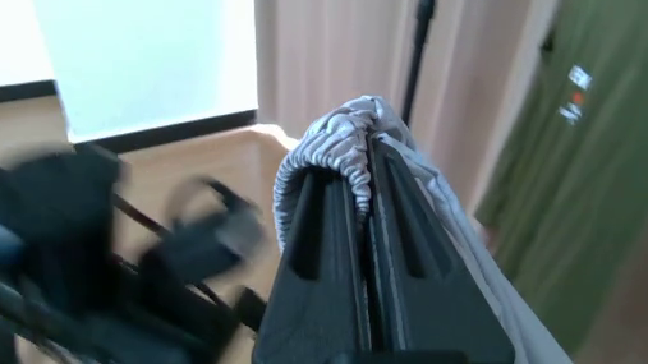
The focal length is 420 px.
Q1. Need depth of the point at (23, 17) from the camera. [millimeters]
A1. About 1736 millimeters.

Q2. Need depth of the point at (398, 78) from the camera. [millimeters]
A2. About 1017 millimeters.

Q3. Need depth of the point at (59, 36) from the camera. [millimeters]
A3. About 1437 millimeters.

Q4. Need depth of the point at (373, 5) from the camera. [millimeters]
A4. About 991 millimeters.

